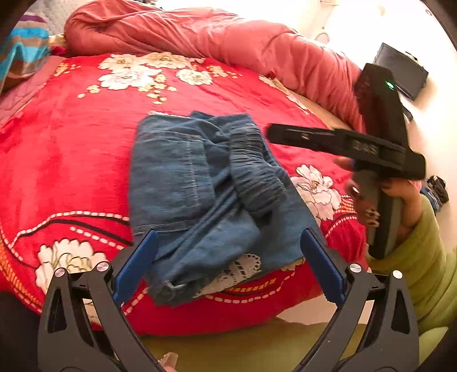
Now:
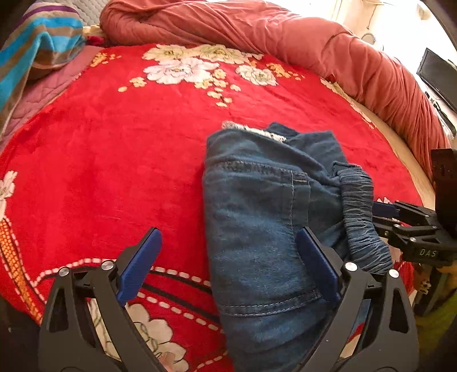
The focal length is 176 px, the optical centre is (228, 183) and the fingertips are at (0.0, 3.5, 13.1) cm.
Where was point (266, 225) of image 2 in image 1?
[164, 170]
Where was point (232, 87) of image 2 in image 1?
[169, 88]
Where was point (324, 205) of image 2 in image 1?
[214, 154]
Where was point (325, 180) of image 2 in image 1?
[219, 138]
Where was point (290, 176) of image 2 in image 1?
[187, 137]
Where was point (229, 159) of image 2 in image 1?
[144, 133]
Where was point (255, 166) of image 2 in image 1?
[160, 133]
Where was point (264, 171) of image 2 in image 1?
[166, 135]
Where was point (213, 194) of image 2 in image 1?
[132, 156]
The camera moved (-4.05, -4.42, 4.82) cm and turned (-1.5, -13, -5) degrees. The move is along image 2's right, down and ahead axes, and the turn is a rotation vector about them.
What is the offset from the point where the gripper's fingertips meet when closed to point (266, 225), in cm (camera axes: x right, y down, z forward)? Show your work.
Same point in image 1: (164, 170)
Lens distortion: small
Without the rotation = (164, 170) rotated by (1.5, 13, 5) degrees = (208, 163)
Shift in y = 163 − 225 = -62 px
Pixels from centre = 163 − 183 = -20 px
Depth = (focal length × move down − pixels from centre × move ahead) ÷ shift = (176 × (-4.42) − (-20) × 4.82) ÷ (-62) = (-777.92 − (-96.4)) ÷ (-62) = -681.52 ÷ (-62) = 11.0 cm
Right of the camera ≈ 2.5 cm
Down from the camera ≈ 2.8 cm
Offset = (right, down, depth) − fingertips = (2.5, 2.8, 11.0) − (0.0, 3.5, 13.1) = (2.5, -0.7, -2.1) cm
Between the fingers? maybe
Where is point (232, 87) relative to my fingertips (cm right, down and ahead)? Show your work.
Same point in image 1: (169, 88)
Lens distortion: too large to triangulate
Depth by eye ≈ 28.8 cm
Right of the camera ≈ 0.8 cm
Down from the camera ≈ -17.4 cm
Offset = (right, down, depth) − fingertips = (0.8, -17.4, 28.8) − (0.0, 3.5, 13.1) = (0.8, -20.9, 15.7) cm
Between the fingers? no
